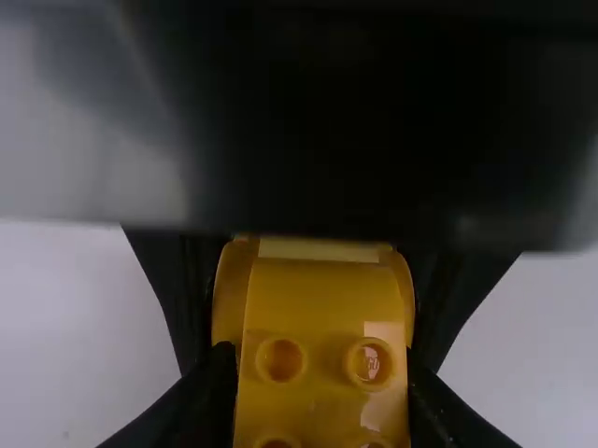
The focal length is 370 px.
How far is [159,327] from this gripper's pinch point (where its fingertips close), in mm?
58

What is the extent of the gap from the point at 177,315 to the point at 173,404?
0.119ft

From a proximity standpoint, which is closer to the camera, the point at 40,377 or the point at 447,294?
the point at 447,294

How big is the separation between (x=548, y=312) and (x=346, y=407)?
0.352 feet

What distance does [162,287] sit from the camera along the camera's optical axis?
92mm

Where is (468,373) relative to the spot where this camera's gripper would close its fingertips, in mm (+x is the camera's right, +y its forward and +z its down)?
(56, 31, 17)

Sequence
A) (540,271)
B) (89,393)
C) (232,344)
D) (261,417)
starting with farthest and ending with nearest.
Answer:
(540,271) → (89,393) → (232,344) → (261,417)

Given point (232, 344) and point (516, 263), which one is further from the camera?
point (516, 263)

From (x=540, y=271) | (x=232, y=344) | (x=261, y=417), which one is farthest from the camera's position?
(x=540, y=271)

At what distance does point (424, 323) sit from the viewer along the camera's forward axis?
3.53 inches

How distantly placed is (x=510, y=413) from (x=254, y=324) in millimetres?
104

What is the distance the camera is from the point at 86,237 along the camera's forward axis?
13.1 centimetres

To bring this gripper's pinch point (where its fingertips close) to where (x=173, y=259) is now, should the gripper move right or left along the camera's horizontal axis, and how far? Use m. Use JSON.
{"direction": "left", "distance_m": 0.032}

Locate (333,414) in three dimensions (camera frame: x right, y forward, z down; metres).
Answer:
(0.005, 0.067, 0.035)

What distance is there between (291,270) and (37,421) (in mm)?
100

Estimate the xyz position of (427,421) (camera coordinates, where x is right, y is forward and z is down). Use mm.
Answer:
(20, 60, 32)

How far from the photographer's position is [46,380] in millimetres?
115

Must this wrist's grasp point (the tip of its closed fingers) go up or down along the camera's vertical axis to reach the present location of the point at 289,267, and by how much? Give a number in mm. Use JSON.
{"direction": "up", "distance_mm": 26}

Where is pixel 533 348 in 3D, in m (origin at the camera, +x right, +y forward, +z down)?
(0.082, 0.131, 0.044)

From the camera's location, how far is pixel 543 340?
0.433 ft

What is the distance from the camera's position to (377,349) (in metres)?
0.071

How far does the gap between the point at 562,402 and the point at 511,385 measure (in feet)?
0.060

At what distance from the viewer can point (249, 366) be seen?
7.0 centimetres

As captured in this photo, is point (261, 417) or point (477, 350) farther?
point (477, 350)

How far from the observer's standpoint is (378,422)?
0.070 m

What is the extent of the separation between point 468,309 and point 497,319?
2.31 inches

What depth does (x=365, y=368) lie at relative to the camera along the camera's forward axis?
7.1cm
